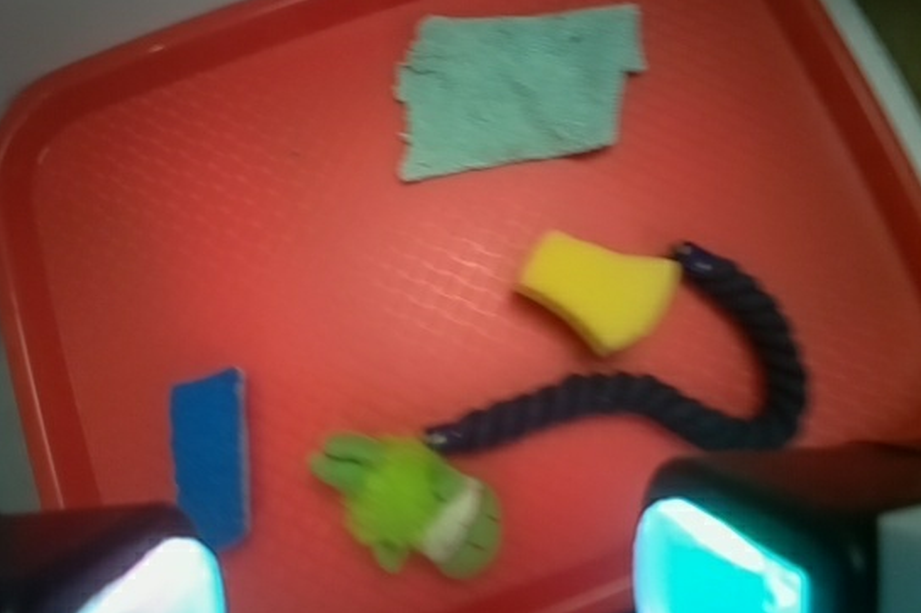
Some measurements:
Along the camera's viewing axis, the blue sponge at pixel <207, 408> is twenty-three centimetres out.
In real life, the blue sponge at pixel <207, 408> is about seven centimetres long.
